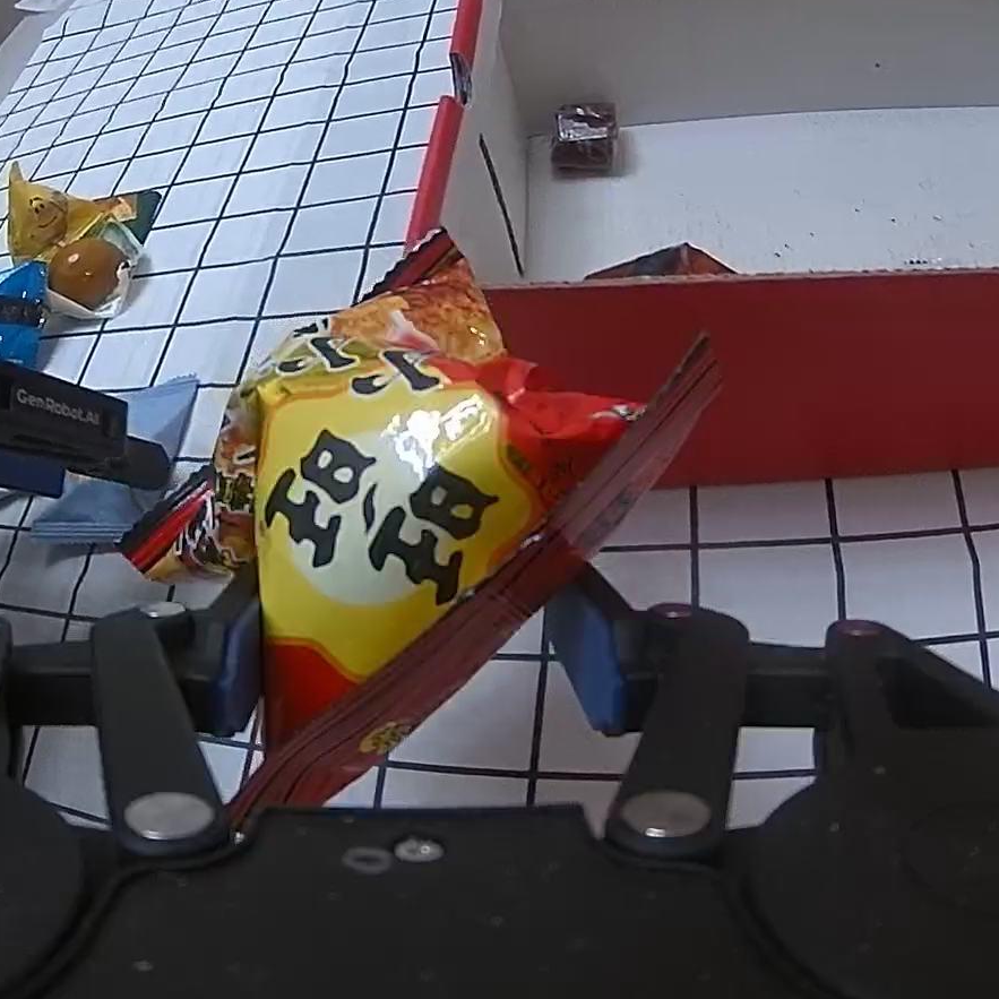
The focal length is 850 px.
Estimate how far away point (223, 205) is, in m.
0.45
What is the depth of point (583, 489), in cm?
10.9
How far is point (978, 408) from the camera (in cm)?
21.0
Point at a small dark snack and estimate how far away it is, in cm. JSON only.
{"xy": [587, 136], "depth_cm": 36.3}
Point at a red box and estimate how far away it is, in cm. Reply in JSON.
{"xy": [893, 343], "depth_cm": 19.2}
